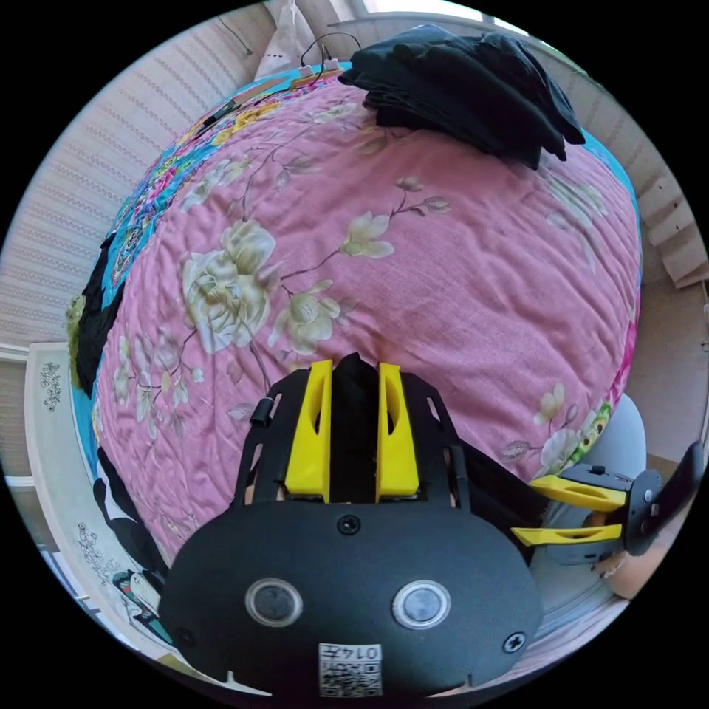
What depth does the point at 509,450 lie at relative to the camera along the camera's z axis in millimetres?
191

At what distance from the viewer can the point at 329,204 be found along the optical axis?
26.2cm

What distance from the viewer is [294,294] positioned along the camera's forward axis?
261 millimetres

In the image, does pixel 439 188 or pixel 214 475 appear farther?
pixel 214 475

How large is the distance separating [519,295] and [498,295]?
0.029 meters

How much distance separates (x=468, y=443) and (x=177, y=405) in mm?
475

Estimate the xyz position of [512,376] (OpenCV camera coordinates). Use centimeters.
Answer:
(17.2, 1.6, 19.4)

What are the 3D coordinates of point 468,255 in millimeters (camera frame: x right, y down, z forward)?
(135, -129, 213)

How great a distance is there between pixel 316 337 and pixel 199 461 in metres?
0.316

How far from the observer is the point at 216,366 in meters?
0.294

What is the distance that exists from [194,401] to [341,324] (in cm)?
29.7

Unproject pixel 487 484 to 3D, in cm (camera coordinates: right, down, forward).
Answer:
(15.2, 14.5, 19.2)

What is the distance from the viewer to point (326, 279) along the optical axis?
250 millimetres

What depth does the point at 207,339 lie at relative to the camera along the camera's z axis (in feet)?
0.985

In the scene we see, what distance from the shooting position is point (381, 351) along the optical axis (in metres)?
0.230

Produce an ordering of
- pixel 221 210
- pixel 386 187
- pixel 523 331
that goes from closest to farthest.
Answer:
pixel 523 331
pixel 386 187
pixel 221 210

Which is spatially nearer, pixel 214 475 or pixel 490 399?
pixel 490 399

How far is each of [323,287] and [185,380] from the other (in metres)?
0.306

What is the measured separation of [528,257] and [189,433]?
600 millimetres

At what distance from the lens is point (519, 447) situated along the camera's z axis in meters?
0.188

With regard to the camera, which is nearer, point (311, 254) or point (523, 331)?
point (523, 331)

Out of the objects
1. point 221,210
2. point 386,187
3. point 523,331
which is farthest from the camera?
point 221,210

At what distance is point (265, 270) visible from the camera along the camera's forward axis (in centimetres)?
27.6
